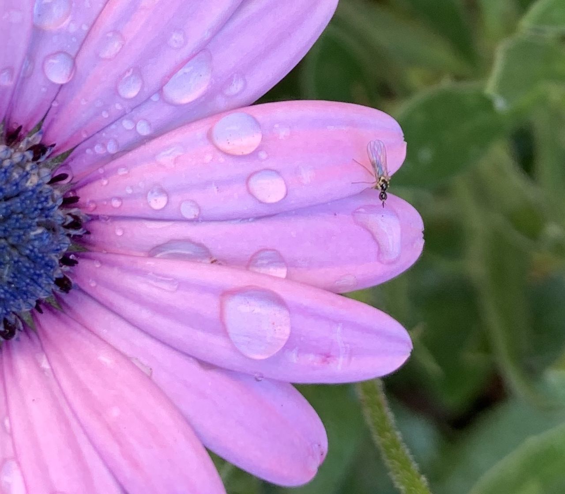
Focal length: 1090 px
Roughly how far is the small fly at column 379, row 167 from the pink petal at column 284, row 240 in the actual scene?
About 0.8 centimeters, straight-line.
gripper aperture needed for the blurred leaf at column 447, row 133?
Approximately 0.8 centimeters.
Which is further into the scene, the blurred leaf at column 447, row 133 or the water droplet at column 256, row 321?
I'd go with the blurred leaf.
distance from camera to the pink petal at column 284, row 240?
7.7 centimeters.
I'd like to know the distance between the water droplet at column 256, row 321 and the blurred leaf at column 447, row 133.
Just about 3.4 centimeters.
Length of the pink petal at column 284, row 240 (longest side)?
I make the pink petal at column 284, row 240 about 2.4 centimeters.
